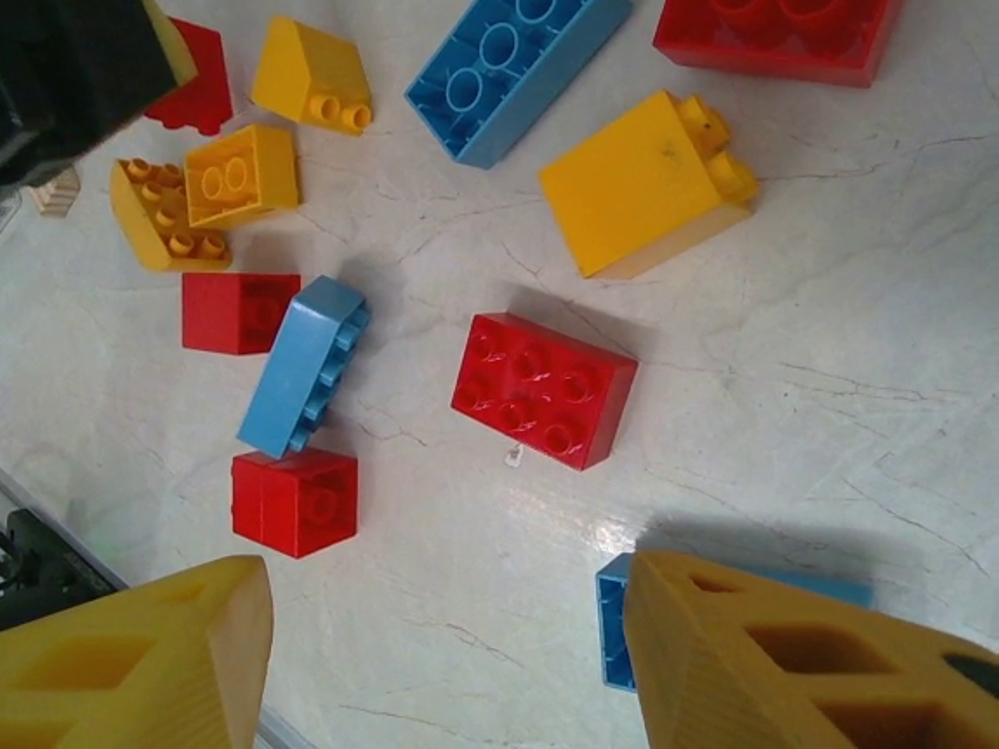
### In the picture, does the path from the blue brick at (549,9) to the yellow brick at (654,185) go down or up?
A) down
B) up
A

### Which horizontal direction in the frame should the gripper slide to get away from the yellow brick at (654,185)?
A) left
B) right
A

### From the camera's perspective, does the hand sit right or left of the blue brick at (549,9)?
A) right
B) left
B

